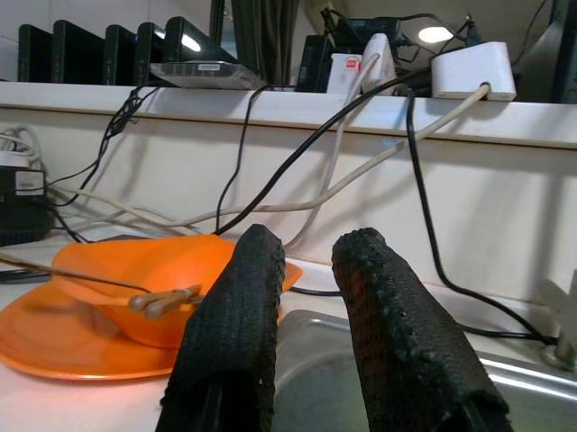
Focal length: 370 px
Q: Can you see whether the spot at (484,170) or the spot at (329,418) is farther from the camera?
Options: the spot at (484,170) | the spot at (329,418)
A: the spot at (484,170)
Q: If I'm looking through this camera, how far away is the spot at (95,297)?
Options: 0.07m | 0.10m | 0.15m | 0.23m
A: 0.23m
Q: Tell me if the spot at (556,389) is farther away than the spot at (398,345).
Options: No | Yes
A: Yes
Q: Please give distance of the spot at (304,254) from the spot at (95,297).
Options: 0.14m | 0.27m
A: 0.27m
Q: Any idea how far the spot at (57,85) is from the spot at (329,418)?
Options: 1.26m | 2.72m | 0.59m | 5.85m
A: 0.59m
